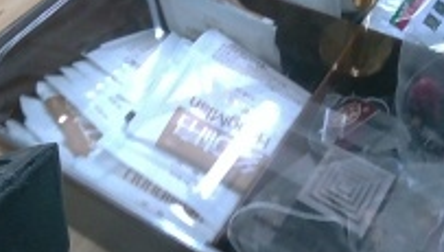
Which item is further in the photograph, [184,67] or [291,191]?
[184,67]

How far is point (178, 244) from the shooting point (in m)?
0.143

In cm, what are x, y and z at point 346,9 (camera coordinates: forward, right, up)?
(22.4, 5.9, 5.5)

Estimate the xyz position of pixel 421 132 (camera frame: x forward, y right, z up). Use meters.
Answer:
(0.179, 0.077, -0.003)

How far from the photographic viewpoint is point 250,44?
223 millimetres

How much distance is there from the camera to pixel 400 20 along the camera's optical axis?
21.0 cm

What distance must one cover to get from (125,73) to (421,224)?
0.154m

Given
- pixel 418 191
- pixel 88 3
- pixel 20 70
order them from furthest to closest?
pixel 88 3 → pixel 20 70 → pixel 418 191

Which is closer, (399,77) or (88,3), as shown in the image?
(399,77)

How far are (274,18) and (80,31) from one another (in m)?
0.095

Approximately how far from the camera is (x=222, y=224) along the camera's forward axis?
0.600 ft

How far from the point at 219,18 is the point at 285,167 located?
0.282 ft

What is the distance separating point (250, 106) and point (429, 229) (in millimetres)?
92

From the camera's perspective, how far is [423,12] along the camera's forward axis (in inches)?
8.30

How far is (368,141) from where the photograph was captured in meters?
0.179

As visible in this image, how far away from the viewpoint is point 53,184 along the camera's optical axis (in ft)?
0.274

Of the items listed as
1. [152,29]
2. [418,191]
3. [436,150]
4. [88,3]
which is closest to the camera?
[418,191]

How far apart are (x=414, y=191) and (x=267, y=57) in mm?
97

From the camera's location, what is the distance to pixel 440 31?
0.685 feet

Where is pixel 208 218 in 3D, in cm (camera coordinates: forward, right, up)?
(18.5, -0.5, -3.6)

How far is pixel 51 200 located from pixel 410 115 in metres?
0.144

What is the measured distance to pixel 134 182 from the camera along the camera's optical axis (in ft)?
0.614

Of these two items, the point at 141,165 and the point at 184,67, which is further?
the point at 184,67
